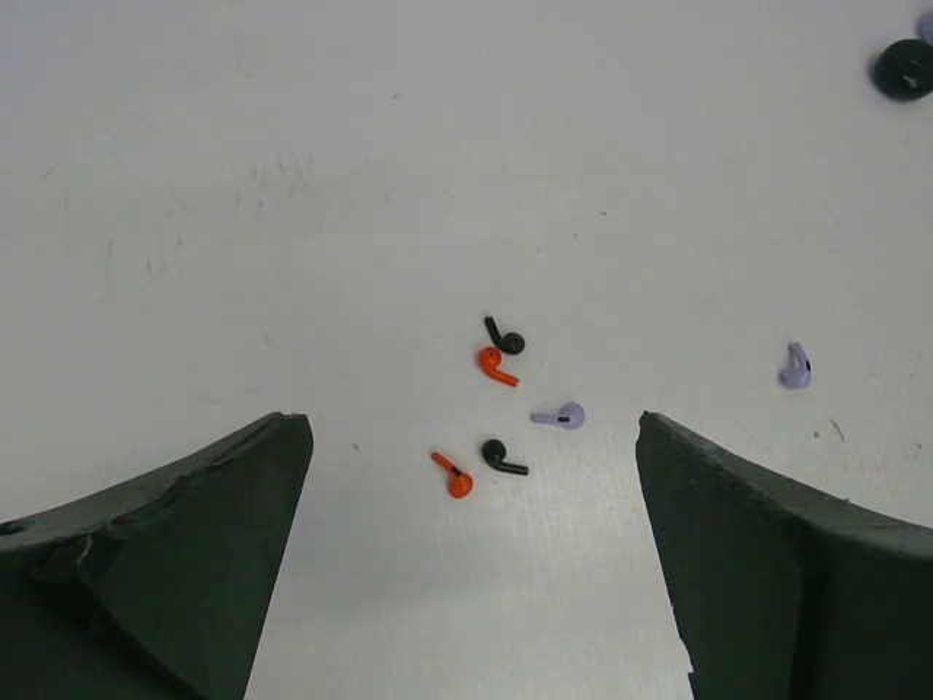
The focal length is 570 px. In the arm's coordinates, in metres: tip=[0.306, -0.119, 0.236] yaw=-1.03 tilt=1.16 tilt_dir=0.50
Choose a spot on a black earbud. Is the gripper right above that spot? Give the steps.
Black earbud: pixel (510, 343)
Going straight down, the gripper lands at: (440, 479)
Gap right in the image ~ 0.043 m
Gap up in the image ~ 0.087 m
Image right, in the arm's axes = (cos(yaw), sin(yaw)) = (cos(-1.03), sin(-1.03)) = (0.515, -0.857)
Image up, in the arm's axes = (-sin(yaw), cos(yaw)) = (0.857, 0.515)
Move = gap right * image right + gap up * image up = 0.043 * (0.515, -0.857) + 0.087 * (0.857, 0.515) = (0.097, 0.008) m
Goal = tip + move = (0.306, -0.119) + (0.097, 0.008) = (0.403, -0.111) m
Distance to move = sqrt(0.097**2 + 0.008**2) = 0.097 m
Lined up (within 0.02 m)? 0.097 >= 0.02, so no
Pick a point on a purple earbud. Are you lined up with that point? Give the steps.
Purple earbud: pixel (795, 378)
Going straight down, the gripper lands at: (440, 479)
Gap right in the image ~ 0.236 m
Gap up in the image ~ 0.069 m
Image right, in the arm's axes = (cos(yaw), sin(yaw)) = (cos(-1.03), sin(-1.03)) = (0.515, -0.857)
Image up, in the arm's axes = (-sin(yaw), cos(yaw)) = (0.857, 0.515)
Move = gap right * image right + gap up * image up = 0.236 * (0.515, -0.857) + 0.069 * (0.857, 0.515) = (0.181, -0.167) m
Goal = tip + move = (0.306, -0.119) + (0.181, -0.167) = (0.487, -0.286) m
Distance to move = sqrt(0.181**2 + (-0.167)**2) = 0.246 m
Lined up (within 0.02 m)? 0.246 >= 0.02, so no
